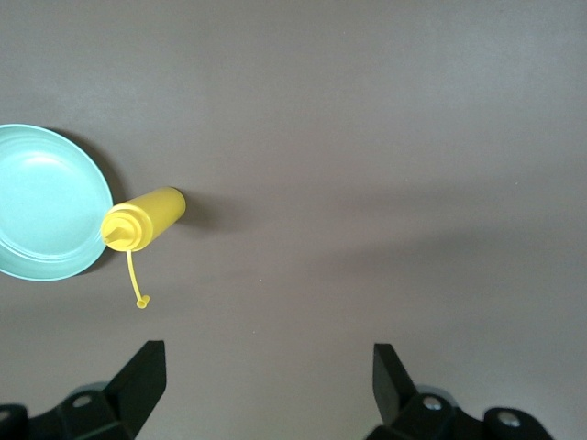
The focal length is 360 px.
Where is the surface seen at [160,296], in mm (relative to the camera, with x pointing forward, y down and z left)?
(502, 106, 191)

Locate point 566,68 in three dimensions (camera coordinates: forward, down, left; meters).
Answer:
(0.454, -0.198, -0.348)

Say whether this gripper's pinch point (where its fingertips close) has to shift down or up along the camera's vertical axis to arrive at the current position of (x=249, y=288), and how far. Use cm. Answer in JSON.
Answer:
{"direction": "down", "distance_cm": 3.5}

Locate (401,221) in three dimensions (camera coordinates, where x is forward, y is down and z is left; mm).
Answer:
(491, 0, -146)

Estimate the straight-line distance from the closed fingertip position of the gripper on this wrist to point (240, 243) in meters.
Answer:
0.332

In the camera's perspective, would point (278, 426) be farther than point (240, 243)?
Yes

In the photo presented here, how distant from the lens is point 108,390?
0.114 meters

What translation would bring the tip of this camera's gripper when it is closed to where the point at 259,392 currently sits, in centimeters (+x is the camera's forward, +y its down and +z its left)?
(38.4, 20.6, 4.6)

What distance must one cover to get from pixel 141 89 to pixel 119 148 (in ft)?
0.259

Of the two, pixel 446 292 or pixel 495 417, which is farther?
pixel 446 292

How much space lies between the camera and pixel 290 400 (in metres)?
0.554

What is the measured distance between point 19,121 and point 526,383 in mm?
823

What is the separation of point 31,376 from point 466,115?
2.360ft

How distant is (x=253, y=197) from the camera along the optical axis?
18.63 inches

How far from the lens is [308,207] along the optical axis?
480 mm

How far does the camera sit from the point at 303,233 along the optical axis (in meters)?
0.488

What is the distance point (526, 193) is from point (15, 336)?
0.754 m

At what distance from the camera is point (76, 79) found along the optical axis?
1.408ft

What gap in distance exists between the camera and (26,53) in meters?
0.420

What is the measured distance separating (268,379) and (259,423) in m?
0.083

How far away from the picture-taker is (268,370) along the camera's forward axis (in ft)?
1.770

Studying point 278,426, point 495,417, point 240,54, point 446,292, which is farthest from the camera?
point 278,426

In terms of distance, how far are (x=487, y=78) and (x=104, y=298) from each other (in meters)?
0.596

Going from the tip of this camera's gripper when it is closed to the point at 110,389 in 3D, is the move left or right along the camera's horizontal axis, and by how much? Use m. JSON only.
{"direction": "left", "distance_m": 0.049}

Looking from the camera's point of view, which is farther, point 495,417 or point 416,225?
point 416,225

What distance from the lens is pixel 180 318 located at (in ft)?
1.678

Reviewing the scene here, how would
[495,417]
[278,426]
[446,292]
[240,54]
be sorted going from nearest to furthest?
[495,417] < [240,54] < [446,292] < [278,426]
